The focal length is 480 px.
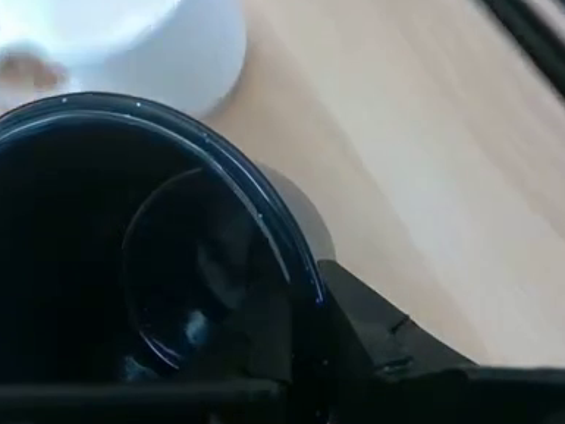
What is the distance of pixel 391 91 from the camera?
9.24 inches

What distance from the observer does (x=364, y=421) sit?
70 millimetres

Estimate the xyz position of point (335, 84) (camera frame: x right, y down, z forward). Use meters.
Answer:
(0.026, -0.064, 0.239)

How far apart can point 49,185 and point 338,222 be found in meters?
0.13

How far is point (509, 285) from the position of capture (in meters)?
0.21

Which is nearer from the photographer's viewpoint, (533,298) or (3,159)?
(3,159)

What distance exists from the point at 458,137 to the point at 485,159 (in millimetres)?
15

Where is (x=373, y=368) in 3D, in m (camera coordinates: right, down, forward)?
(0.012, 0.021, 0.065)

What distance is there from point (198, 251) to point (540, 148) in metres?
0.16

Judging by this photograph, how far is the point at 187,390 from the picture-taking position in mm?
35

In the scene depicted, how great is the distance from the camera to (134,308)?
0.530 feet

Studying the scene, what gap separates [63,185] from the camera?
0.438 ft

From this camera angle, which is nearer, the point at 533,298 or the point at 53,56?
the point at 53,56

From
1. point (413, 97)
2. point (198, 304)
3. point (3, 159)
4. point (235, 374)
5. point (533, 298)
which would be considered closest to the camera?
point (235, 374)

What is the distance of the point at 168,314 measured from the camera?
0.16 metres

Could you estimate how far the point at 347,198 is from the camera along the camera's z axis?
228mm

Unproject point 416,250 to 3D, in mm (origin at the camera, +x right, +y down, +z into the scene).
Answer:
(59, 17, 220)

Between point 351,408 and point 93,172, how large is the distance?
10.0cm

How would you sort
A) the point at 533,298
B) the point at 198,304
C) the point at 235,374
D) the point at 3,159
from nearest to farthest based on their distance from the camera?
1. the point at 235,374
2. the point at 3,159
3. the point at 198,304
4. the point at 533,298

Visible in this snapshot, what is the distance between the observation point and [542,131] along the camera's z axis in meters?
0.22

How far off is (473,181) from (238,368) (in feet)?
0.62

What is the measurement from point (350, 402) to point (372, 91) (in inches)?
7.30

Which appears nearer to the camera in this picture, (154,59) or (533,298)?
(154,59)
